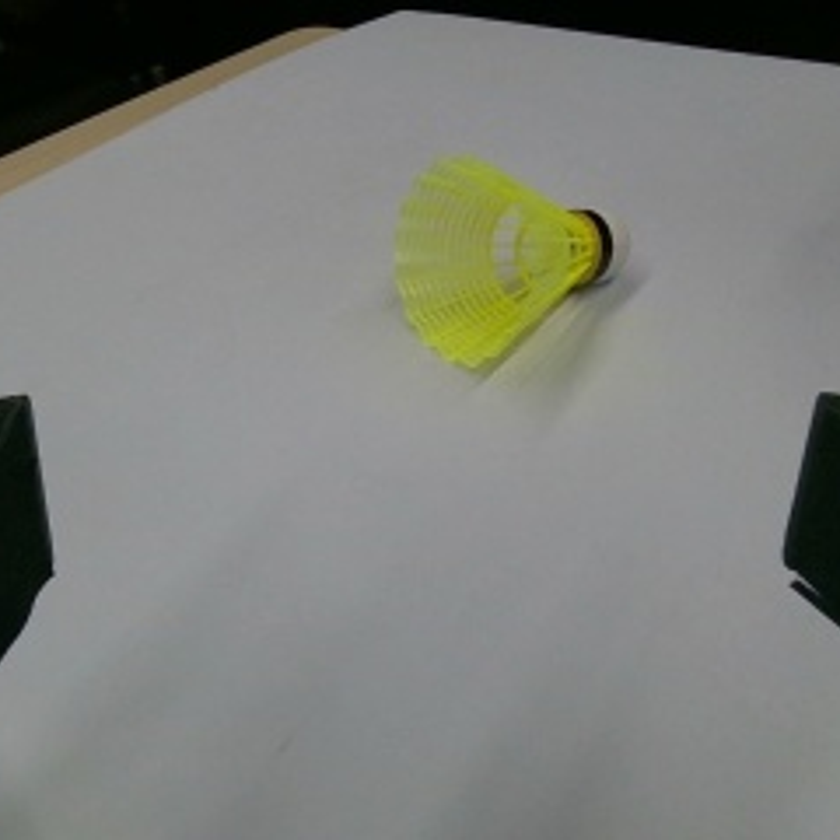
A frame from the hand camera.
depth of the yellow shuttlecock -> 27.8 cm, roughly.
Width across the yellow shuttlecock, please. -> roughly 6.2 cm
